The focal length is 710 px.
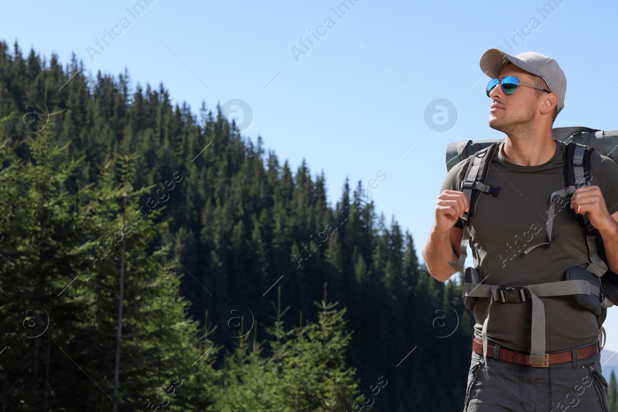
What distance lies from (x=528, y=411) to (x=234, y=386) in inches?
1130

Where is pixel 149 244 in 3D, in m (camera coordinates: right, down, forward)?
(-5.29, 1.28, 23.71)

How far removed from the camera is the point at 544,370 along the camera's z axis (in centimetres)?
316

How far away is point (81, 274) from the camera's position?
71.5ft

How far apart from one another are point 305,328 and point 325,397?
2337 millimetres

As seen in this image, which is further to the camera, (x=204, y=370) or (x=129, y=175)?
(x=204, y=370)

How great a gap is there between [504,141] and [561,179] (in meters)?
0.41

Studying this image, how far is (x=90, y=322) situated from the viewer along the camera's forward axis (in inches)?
883

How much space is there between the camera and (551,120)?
11.5 ft

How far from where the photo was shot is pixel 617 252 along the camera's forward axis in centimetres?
320

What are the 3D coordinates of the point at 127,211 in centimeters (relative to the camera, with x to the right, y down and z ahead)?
(-565, 18, 2231)

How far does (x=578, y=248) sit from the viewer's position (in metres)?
3.28

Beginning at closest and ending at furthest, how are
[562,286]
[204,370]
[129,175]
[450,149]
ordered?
[562,286]
[450,149]
[129,175]
[204,370]

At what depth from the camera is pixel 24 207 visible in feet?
77.9

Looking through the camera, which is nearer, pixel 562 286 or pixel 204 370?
pixel 562 286

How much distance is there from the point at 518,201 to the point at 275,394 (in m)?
21.2

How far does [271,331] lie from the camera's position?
2663cm

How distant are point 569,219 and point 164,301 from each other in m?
21.0

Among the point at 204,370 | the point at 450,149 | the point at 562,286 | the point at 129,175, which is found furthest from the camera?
the point at 204,370

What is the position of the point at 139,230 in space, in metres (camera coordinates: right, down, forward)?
(-5.27, 0.75, 22.25)

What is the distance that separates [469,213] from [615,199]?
690 mm

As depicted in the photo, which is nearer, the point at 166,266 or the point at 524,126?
the point at 524,126

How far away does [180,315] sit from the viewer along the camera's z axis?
2636cm
